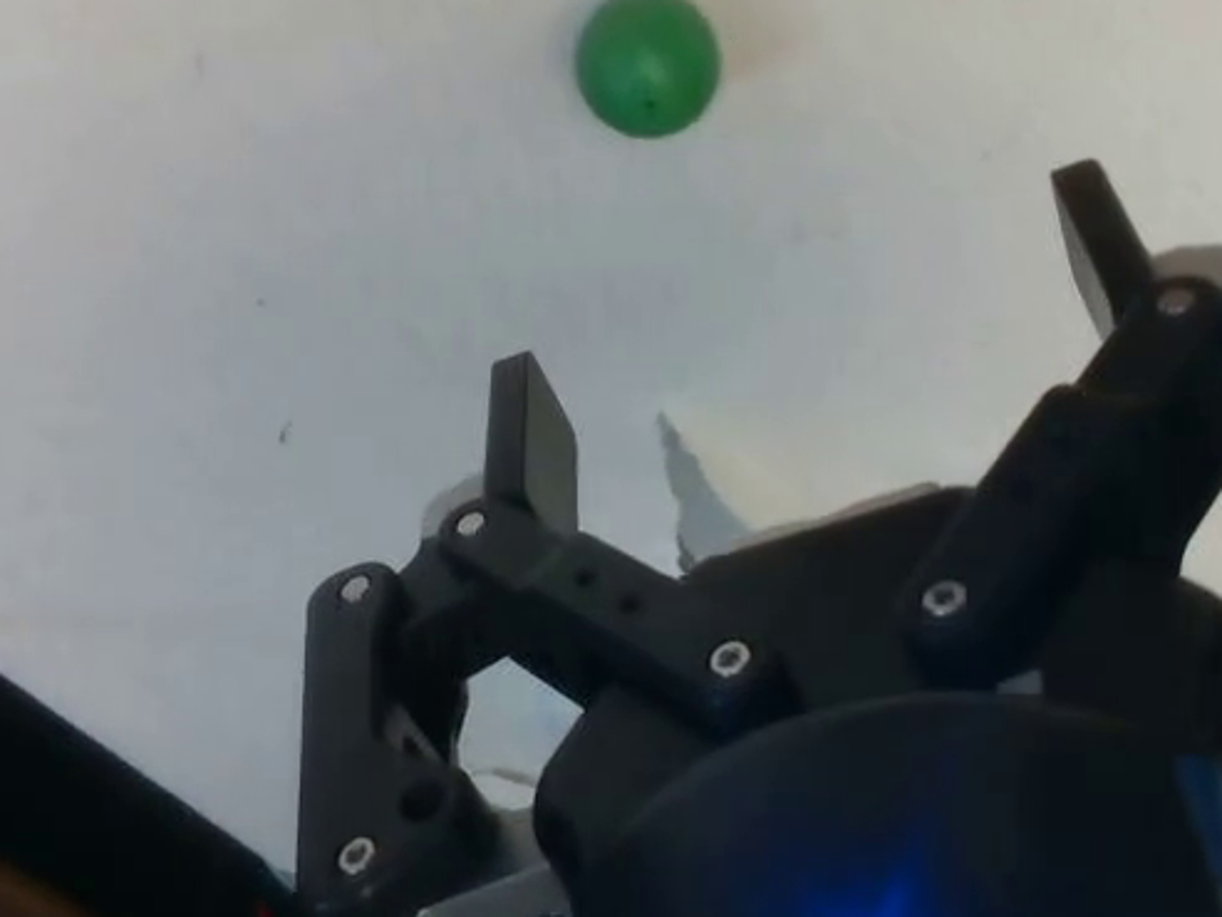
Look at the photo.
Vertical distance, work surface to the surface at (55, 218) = 0.0 inches
